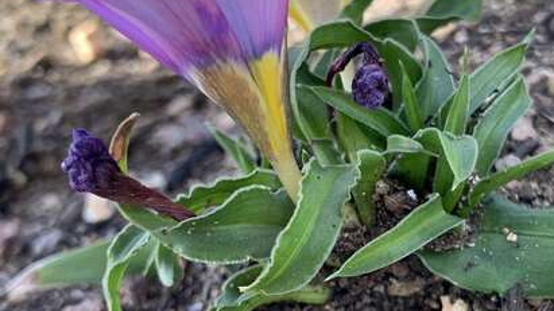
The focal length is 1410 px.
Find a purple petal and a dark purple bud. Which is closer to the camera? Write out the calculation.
Purple petal: pixel (140, 3), depth ~ 22.9 cm
Dark purple bud: pixel (111, 178), depth ~ 25.3 cm
Compare the depths: 22.9 < 25.3
Answer: purple petal
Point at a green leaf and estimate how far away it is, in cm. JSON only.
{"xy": [309, 229], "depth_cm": 25.2}
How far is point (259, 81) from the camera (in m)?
0.25
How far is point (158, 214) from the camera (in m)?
0.27
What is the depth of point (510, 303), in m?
0.27
